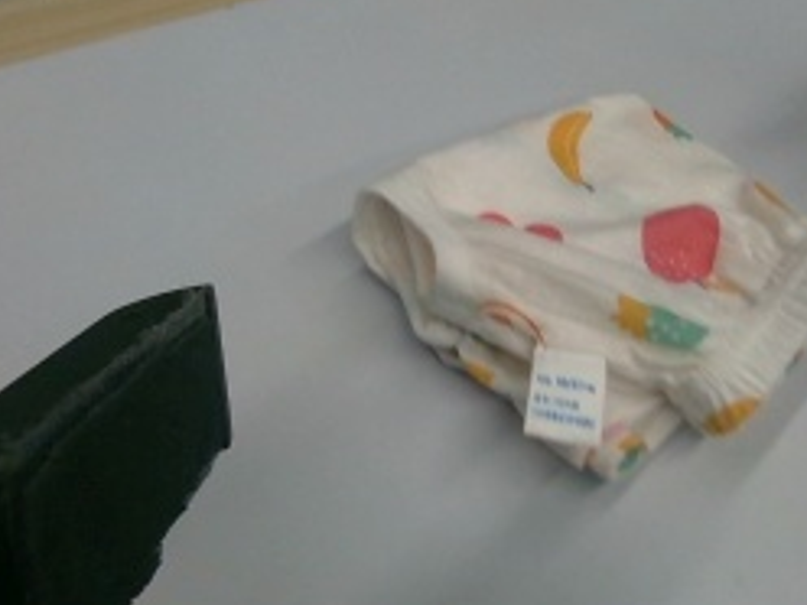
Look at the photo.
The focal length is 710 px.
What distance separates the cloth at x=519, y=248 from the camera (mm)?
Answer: 217 millimeters.
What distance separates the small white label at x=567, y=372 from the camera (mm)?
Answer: 195 millimeters.
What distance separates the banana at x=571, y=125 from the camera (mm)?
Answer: 293 millimeters.
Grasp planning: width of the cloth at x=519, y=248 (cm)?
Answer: 13.5 centimeters
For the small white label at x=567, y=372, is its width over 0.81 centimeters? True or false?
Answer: True
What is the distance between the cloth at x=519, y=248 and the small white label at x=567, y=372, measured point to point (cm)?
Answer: Close to 4.3 centimeters.
